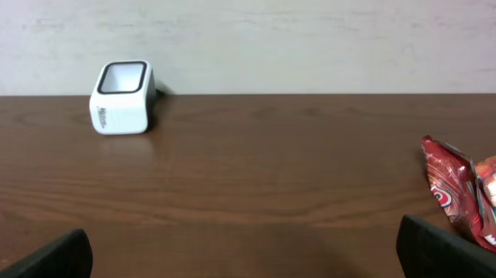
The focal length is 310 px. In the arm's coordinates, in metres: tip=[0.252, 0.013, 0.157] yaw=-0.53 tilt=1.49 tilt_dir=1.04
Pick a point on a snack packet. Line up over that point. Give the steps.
Snack packet: pixel (457, 191)
Spot straight below the gripper: below the picture
Offset right in the picture ≈ 0.238 m
Offset up in the picture ≈ 0.196 m
Picture right, in the arm's axes = (cos(yaw), sin(yaw)) = (cos(-0.53), sin(-0.53)) = (0.863, -0.506)
Picture up, in the arm's axes = (-sin(yaw), cos(yaw)) = (0.506, 0.863)
Move = offset right · picture right + offset up · picture up = 0.238 · (0.863, -0.506) + 0.196 · (0.506, 0.863) = (0.305, 0.049) m
New position = tip + move = (0.252, 0.013) + (0.305, 0.049) = (0.557, 0.062) m
Length of the move = √(0.305² + 0.049²) = 0.309 m
Lined up before the move (within 0.02 m)? 0.309 ≥ 0.02, so no
